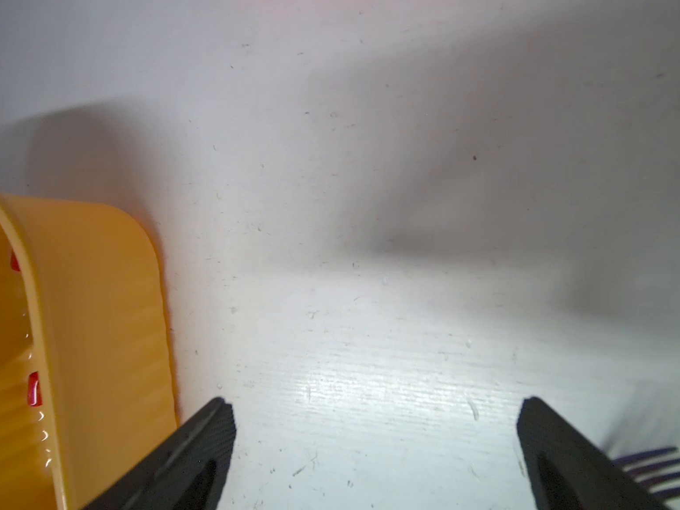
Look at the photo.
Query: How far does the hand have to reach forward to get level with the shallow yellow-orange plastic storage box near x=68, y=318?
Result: 1.4 inches
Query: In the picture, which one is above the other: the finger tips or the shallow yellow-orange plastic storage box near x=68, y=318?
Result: the shallow yellow-orange plastic storage box near x=68, y=318
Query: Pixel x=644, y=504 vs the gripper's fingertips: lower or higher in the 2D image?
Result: lower
